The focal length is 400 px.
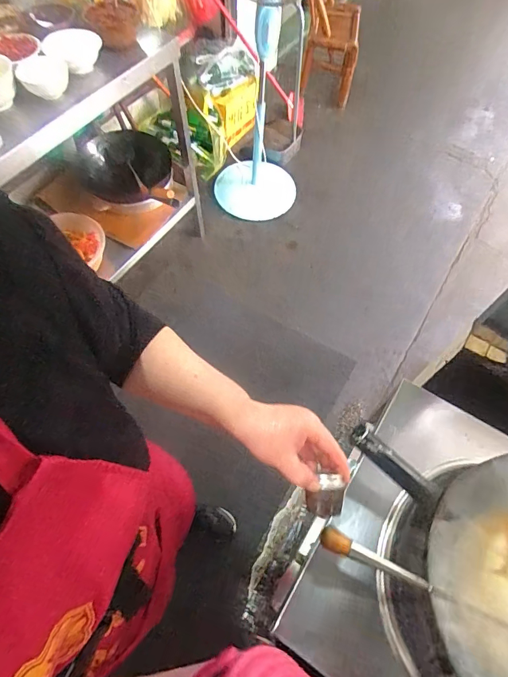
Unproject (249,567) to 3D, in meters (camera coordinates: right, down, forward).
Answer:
(-0.015, 0.703, 1.223)

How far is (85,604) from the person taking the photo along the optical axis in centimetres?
29.2

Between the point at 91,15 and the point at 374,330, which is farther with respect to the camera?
the point at 374,330

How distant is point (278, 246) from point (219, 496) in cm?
108.1

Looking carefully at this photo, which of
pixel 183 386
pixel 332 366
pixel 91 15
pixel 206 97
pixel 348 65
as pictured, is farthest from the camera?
pixel 348 65

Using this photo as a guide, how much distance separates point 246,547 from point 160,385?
1.01 metres

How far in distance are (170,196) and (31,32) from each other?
0.54 metres

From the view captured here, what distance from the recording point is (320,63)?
2178 millimetres

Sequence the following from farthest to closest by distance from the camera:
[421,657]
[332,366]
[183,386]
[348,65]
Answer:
[348,65]
[332,366]
[421,657]
[183,386]

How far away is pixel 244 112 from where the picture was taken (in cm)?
202.8

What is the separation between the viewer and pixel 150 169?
63.16 inches

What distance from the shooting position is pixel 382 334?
5.456 ft

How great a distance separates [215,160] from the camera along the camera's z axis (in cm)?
187.1

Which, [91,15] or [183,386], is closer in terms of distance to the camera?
[183,386]

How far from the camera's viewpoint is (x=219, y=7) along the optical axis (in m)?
1.85

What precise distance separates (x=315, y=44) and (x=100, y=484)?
2476mm

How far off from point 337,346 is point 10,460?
153.5 cm

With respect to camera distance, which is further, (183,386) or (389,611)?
(389,611)

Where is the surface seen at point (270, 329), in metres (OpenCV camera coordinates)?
(0.073, -0.042, 1.770)

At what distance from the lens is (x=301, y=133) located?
2.10m

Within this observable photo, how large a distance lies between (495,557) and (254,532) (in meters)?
0.83

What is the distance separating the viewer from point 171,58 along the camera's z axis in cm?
118.3

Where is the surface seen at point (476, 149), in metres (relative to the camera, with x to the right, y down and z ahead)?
(1.185, -1.005, 2.120)
